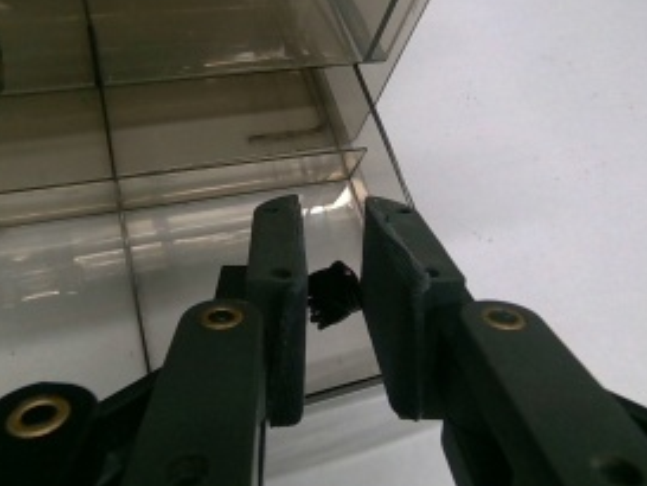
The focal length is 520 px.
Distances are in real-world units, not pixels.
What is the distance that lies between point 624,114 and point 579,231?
0.072 metres

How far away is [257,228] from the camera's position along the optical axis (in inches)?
3.75

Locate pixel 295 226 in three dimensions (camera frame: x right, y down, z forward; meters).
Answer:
(-0.005, -0.003, 0.097)

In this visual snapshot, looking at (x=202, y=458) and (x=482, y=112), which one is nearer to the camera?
(x=202, y=458)

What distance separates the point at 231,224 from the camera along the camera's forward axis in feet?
0.504

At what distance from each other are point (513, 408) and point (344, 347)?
0.293 ft

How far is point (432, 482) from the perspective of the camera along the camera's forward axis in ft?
0.449

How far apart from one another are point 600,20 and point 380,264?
0.228 meters

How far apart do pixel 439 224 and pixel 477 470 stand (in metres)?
0.112

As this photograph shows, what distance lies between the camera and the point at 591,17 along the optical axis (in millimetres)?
250

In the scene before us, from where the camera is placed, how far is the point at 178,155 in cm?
15.9

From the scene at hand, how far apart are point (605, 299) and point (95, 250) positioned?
0.536 ft

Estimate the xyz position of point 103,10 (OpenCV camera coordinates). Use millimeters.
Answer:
(-45, -47, 102)

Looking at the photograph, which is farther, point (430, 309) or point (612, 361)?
point (612, 361)

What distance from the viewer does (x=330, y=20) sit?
0.126 m

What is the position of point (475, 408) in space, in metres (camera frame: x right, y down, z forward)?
(0.020, 0.022, 0.070)

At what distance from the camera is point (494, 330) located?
73 millimetres

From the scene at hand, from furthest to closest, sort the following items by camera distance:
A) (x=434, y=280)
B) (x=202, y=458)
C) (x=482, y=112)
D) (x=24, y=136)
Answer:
(x=482, y=112) → (x=24, y=136) → (x=434, y=280) → (x=202, y=458)

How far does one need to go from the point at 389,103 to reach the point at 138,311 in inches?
4.60

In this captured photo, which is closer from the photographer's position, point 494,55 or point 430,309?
point 430,309

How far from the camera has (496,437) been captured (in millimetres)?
62

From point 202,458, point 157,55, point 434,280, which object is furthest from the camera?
point 157,55

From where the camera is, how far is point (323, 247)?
0.158 metres
